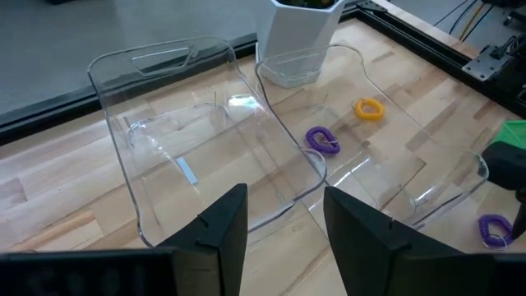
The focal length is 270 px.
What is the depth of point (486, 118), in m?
0.505
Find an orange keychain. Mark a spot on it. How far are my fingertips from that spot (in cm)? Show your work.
Where the fingertips would meet: at (290, 197), depth ≈ 11.0 cm
Orange keychain: at (364, 102), depth ≈ 47.7 cm
Forward = object depth - fingertip depth = 47.7 - 11.0 = 36.7 cm
Right of the fingertips ≈ 16.8 cm
Down from the fingertips ≈ -10.6 cm
Total distance = √(forward² + right² + down²) = √(36.7² + 16.8² + (-10.6)²) = 41.7 cm
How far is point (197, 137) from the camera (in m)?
0.381
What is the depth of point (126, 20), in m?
2.085
